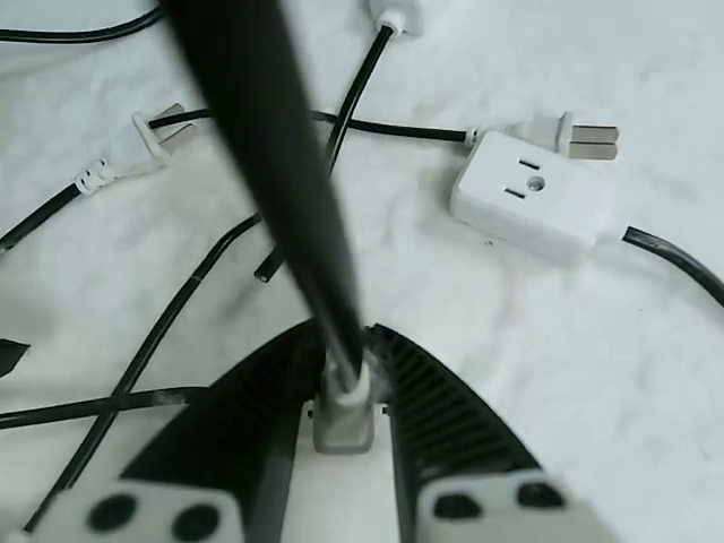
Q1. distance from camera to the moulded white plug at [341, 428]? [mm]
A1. 121 millimeters

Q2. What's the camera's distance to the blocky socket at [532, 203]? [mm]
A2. 163 millimeters

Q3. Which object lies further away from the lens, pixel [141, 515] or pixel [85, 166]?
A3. pixel [85, 166]

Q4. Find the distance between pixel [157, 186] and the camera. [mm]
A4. 202 millimeters

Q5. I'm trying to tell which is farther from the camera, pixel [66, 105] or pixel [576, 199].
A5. pixel [66, 105]

